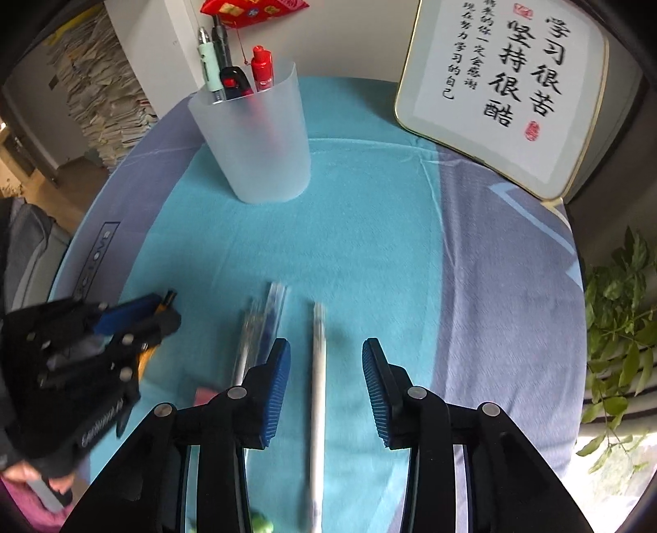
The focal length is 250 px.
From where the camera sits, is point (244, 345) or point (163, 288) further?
point (163, 288)

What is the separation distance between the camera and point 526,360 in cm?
12.6

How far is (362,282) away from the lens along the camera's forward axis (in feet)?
0.521

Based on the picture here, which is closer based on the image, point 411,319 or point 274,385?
point 274,385

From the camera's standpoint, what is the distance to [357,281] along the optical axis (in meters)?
0.159

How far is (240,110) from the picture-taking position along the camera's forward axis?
111 millimetres

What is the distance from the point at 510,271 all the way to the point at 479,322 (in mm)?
52

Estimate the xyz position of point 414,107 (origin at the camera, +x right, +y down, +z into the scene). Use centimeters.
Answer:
(8.6, -16.9, 19.5)

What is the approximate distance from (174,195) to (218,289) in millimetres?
127

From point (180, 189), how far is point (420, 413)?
263 millimetres

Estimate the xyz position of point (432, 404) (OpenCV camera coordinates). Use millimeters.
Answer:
(35, 41, 71)

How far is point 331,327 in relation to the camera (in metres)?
0.149

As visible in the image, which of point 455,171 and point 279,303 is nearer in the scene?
point 279,303

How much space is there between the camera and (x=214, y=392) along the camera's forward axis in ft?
0.443

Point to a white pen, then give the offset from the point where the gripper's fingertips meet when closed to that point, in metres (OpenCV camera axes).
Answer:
(318, 394), offset (-0.006, 0.028, 0.003)

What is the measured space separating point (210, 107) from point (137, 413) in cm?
21.1

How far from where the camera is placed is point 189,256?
0.178 meters

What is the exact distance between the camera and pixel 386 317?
0.487 feet
